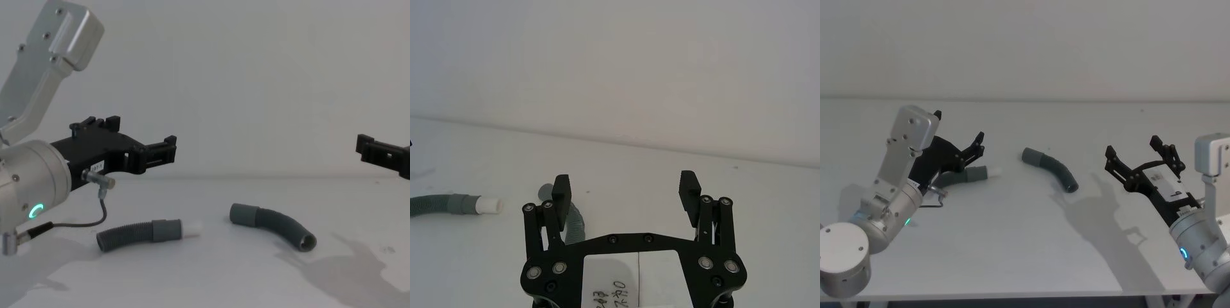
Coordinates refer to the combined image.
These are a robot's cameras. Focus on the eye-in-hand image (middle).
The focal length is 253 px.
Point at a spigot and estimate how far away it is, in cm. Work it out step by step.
Pixel: (489, 206)
Endpoints: (475, 205), (502, 205)
Size in pixels = 502 − 475 = 27 px
Real size ≈ 3.5 cm
Distance from the camera = focal length × real size / size in pixels = 253 × 3.5 / 27 = 32.8 cm
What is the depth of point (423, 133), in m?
0.497
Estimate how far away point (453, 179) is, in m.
0.401
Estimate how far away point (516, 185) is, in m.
0.400
